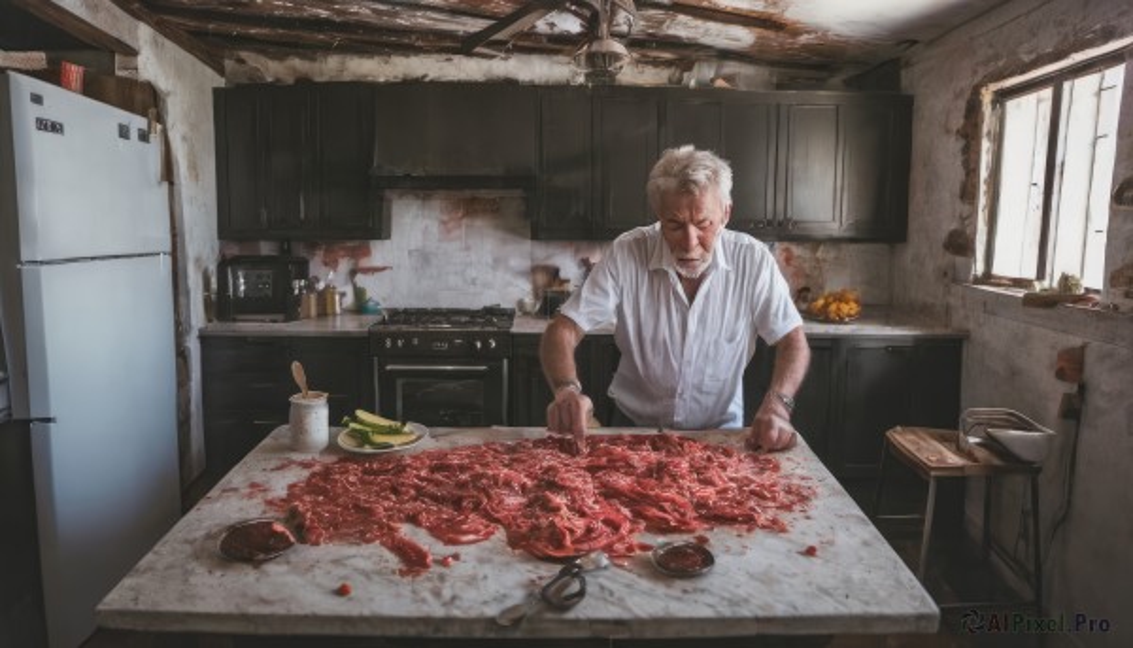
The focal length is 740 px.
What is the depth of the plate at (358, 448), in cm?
227.5
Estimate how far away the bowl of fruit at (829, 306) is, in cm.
474.6
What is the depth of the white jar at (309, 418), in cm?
228.3
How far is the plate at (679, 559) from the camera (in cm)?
156.1
